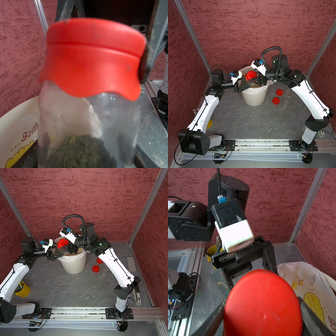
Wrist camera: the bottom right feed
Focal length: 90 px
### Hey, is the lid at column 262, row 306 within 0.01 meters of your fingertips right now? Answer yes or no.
no

